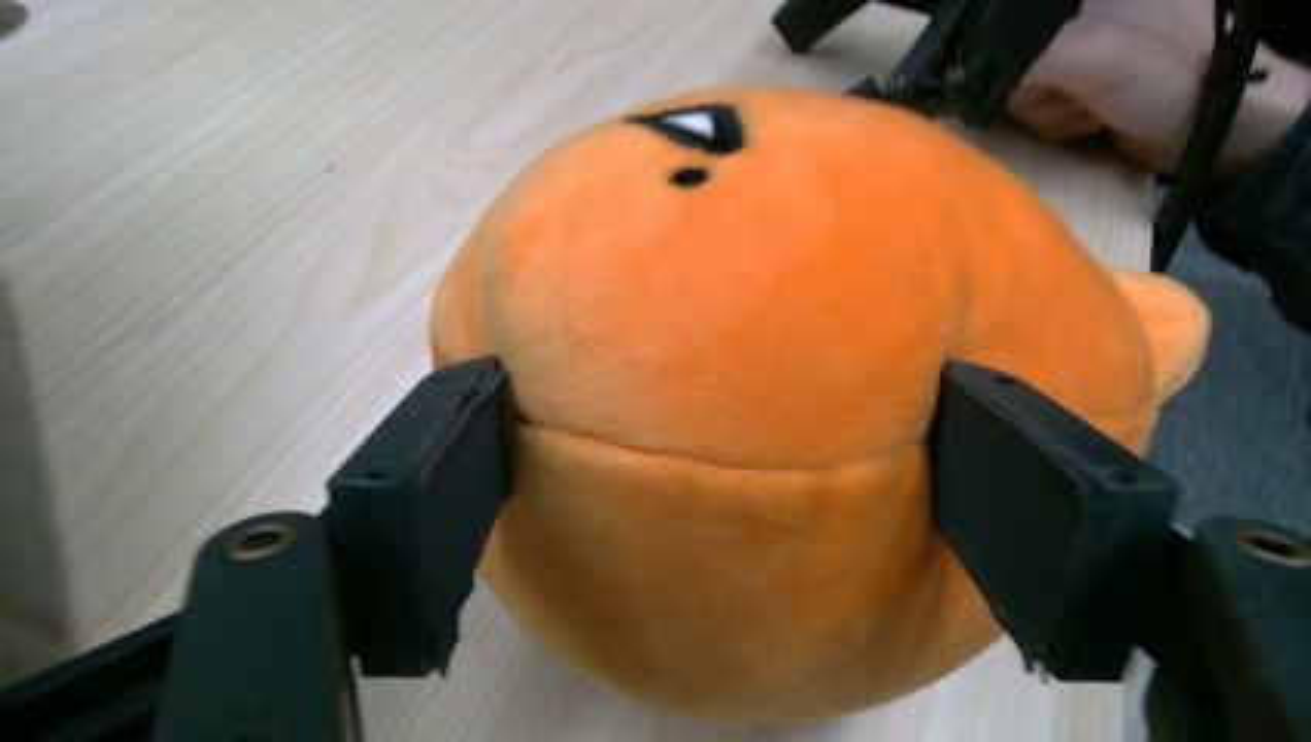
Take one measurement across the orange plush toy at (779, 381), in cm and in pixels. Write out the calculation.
True size ≈ 9.9 cm
Opposite edges: (584, 669), (947, 134)
Size in pixels = √((947 − 584)² + (669 − 134)²) = 647 px
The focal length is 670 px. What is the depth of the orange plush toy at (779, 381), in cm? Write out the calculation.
Depth = focal length × true size ÷ size in pixels = 670 × 9.9 ÷ 647 = 10.3 cm
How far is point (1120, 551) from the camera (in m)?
0.064
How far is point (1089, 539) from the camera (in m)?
0.063
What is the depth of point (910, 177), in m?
0.109
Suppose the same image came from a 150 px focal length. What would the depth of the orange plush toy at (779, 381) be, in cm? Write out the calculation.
Depth = focal length × true size ÷ size in pixels = 150 × 9.9 ÷ 647 = 2.3 cm
